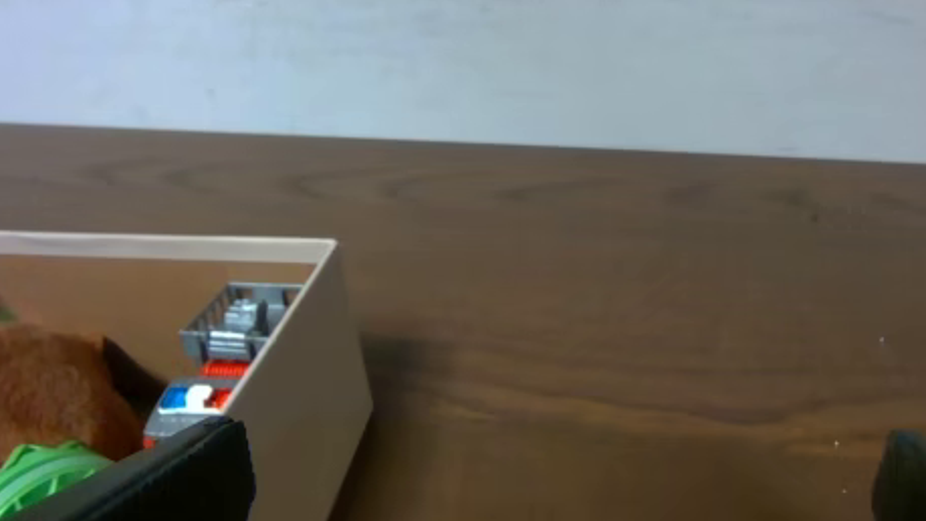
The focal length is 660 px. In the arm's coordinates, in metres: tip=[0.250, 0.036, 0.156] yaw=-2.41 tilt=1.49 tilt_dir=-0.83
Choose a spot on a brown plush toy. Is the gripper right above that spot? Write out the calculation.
Brown plush toy: at (15, 386)
Going straight down, the gripper lands: below the picture
Offset right in the picture ≈ -0.204 m
Offset up in the picture ≈ 0.113 m
Picture right, in the arm's axes = (cos(yaw), sin(yaw)) = (cos(-2.41), sin(-2.41)) = (-0.744, -0.668)
Picture up, in the arm's axes = (-sin(yaw), cos(yaw)) = (0.668, -0.744)
Move = offset right × picture right + offset up × picture up = -0.204 × (-0.744, -0.668) + 0.113 × (0.668, -0.744) = (0.227, 0.052) m
Goal = tip + move = (0.250, 0.036) + (0.227, 0.052) = (0.477, 0.088) m
Distance to move = √(0.227² + 0.052²) = 0.233 m
Lined up (within 0.02 m)? 0.233 ≥ 0.02, so no
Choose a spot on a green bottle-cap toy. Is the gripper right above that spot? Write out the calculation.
Green bottle-cap toy: at (41, 471)
Going straight down, the gripper lands: below the picture
Offset right in the picture ≈ -0.174 m
Offset up in the picture ≈ 0.081 m
Picture right, in the arm's axes = (cos(yaw), sin(yaw)) = (cos(-2.41), sin(-2.41)) = (-0.744, -0.668)
Picture up, in the arm's axes = (-sin(yaw), cos(yaw)) = (0.668, -0.744)
Move = offset right × picture right + offset up × picture up = -0.174 × (-0.744, -0.668) + 0.081 × (0.668, -0.744) = (0.184, 0.056) m
Goal = tip + move = (0.250, 0.036) + (0.184, 0.056) = (0.434, 0.092) m
Distance to move = √(0.184² + 0.056²) = 0.192 m
Lined up (within 0.02 m)? 0.192 ≥ 0.02, so no
